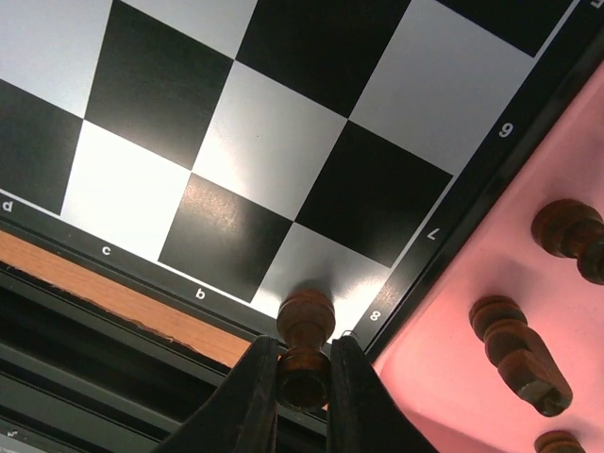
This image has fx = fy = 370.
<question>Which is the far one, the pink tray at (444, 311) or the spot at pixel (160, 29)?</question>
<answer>the pink tray at (444, 311)</answer>
